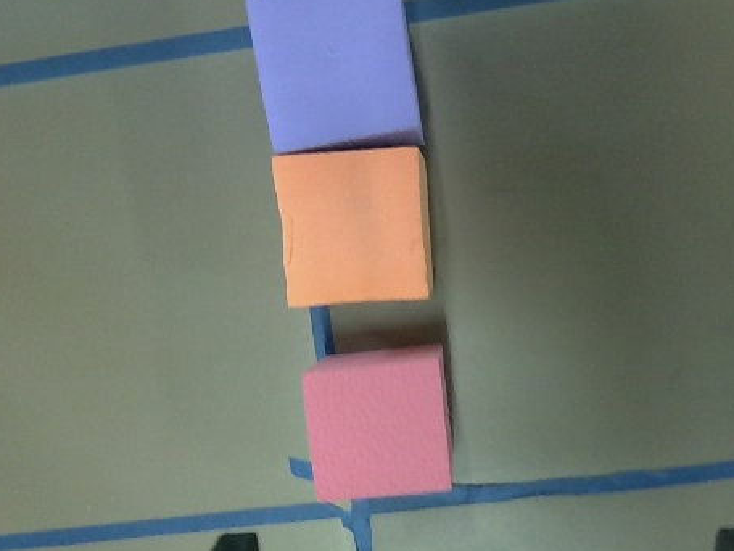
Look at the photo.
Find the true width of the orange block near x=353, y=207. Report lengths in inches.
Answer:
about 2.3 inches
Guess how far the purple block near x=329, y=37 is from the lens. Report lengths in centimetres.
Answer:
about 28.6 centimetres
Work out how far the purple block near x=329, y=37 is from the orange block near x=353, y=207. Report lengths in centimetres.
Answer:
about 6.4 centimetres
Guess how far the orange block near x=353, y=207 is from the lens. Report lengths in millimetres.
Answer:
about 301 millimetres
